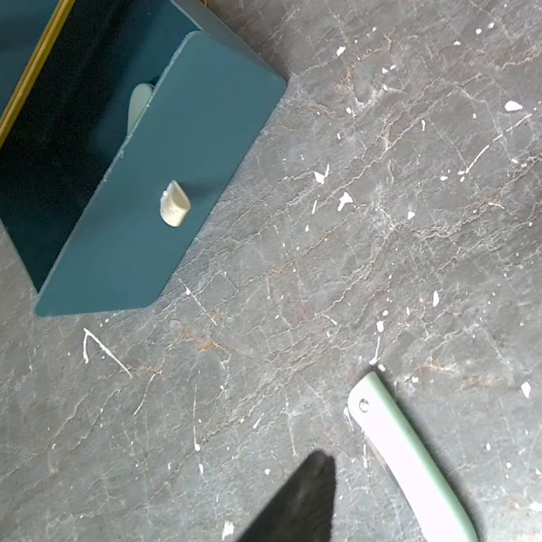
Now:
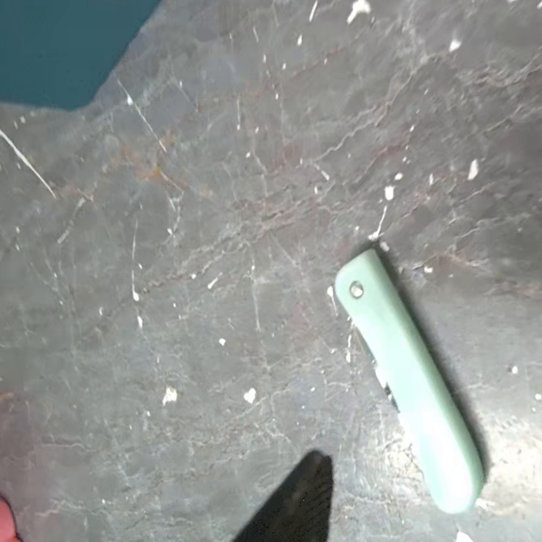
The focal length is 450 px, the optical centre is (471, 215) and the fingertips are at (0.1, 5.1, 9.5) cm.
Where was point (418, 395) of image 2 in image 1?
[420, 482]
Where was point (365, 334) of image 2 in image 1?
[375, 441]
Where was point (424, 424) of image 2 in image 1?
[428, 505]
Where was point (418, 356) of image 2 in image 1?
[417, 450]
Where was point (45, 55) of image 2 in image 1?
[130, 273]
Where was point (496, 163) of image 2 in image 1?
[450, 291]
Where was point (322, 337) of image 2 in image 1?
[343, 450]
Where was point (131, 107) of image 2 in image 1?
[189, 296]
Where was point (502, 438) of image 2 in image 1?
[488, 507]
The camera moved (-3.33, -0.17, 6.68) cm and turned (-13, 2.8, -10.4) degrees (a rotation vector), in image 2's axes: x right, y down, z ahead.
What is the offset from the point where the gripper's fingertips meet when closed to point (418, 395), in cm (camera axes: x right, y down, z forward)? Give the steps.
Same point in image 1: (420, 482)
Lens distortion: small
With the camera's turn undone = (420, 482) rotated by (13, -2.8, 10.4) degrees = (369, 347)
Shift in x = 369 − 418 = -49 px
Pixels from centre = 369 − 471 = -102 px
Depth = (focal length × move right − pixels from centre × move ahead) / shift = (450 × (-3.33) − (-102) × 6.68) / (-49) = (-1498.5 − (-681.36)) / (-49) = -817.14 / (-49) = 16.7 cm
Right of the camera ≈ -2.0 cm
Down from the camera ≈ 6.2 cm
Offset = (right, down, depth) − fingertips = (-2.0, 6.2, 16.7) − (0.1, 5.1, 9.5) = (-2.1, 1.1, 7.2) cm
Between the fingers? no
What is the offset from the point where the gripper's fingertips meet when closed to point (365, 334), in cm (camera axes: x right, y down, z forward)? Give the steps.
Same point in image 1: (375, 441)
Lens distortion: small
With the camera's turn undone = (375, 441) rotated by (13, -2.8, 10.4) degrees = (332, 306)
Shift in x = 332 − 365 = -33 px
Pixels from centre = 332 − 471 = -139 px
Depth = (focal length × move right − pixels from centre × move ahead) / shift = (450 × (-3.33) − (-139) × 6.68) / (-33) = (-1498.5 − (-928.52)) / (-33) = -569.98 / (-33) = 17.3 cm
Right of the camera ≈ -4.0 cm
Down from the camera ≈ 4.3 cm
Offset = (right, down, depth) − fingertips = (-4.0, 4.3, 17.3) − (0.1, 5.1, 9.5) = (-4.1, -0.8, 7.8) cm
Between the fingers? no
